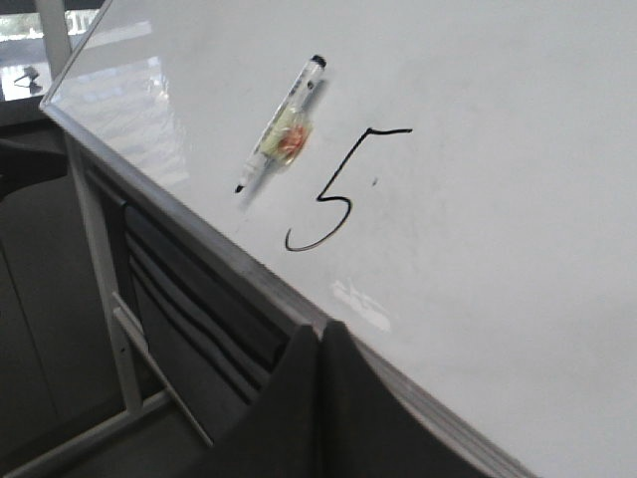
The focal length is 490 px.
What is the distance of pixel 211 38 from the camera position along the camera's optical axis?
1.869 ft

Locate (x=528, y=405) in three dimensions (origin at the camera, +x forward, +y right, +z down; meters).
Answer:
(0.250, 0.105, 0.090)

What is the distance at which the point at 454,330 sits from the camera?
0.940ft

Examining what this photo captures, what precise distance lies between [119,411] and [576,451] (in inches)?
49.87

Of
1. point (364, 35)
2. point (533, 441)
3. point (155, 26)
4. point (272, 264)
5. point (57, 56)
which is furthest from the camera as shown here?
point (57, 56)

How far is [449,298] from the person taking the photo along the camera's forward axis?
29.5 centimetres

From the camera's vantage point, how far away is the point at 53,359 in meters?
1.086

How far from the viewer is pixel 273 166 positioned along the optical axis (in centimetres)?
43.0

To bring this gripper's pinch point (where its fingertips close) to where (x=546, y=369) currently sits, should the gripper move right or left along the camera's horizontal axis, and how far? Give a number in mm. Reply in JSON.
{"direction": "right", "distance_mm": 114}

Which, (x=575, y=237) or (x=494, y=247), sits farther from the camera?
(x=494, y=247)

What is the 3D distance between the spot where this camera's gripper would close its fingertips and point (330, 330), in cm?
1.3

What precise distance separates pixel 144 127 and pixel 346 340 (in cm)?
55.4

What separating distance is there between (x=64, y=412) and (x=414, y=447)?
133.0cm

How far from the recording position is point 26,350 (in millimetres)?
1037

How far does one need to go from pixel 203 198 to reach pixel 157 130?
0.150 metres

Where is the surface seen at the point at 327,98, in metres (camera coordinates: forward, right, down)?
(0.420, 0.005, -0.112)

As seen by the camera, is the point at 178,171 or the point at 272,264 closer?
the point at 272,264

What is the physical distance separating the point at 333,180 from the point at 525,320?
17.8 cm

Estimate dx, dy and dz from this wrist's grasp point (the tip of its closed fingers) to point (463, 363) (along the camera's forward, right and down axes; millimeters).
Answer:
(159, 79, 44)

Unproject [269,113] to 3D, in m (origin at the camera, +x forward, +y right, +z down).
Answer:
(0.459, -0.050, -0.109)

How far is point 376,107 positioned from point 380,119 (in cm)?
1.4

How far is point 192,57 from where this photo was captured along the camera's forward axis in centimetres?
58.1

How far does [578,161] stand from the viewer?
0.916 feet

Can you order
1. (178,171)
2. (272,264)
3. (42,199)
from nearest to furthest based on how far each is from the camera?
(272,264)
(178,171)
(42,199)

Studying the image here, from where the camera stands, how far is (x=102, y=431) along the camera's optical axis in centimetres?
123.8

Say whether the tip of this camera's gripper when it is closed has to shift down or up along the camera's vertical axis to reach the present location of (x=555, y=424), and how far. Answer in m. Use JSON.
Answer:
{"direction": "down", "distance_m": 0.064}
